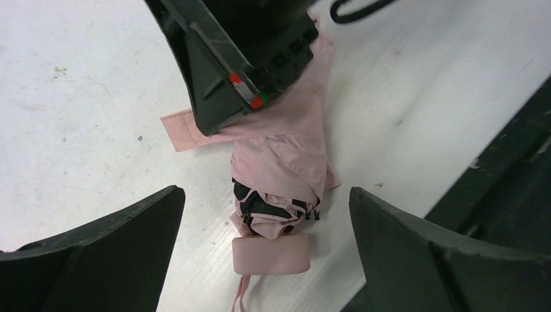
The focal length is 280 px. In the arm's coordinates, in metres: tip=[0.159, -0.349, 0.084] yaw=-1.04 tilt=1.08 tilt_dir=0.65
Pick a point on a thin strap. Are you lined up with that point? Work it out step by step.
Thin strap: at (243, 289)
Spot straight below the gripper: (273, 194)
Offset right in the picture ≈ -0.034 m
Offset up in the picture ≈ -0.069 m
Picture right, in the arm's axes = (cos(yaw), sin(yaw)) = (cos(-1.04), sin(-1.04)) = (0.506, -0.862)
Picture up, in the arm's axes = (-sin(yaw), cos(yaw)) = (0.862, 0.506)
Move = offset right × picture right + offset up × picture up = -0.034 × (0.506, -0.862) + (-0.069) × (0.862, 0.506) = (-0.077, -0.006) m
Goal = tip + move = (0.159, -0.349) + (-0.077, -0.006) = (0.082, -0.355) m
Length of the move = √((-0.077)² + (-0.006)²) = 0.077 m
Lined up (within 0.02 m)? 0.077 ≥ 0.02, so no
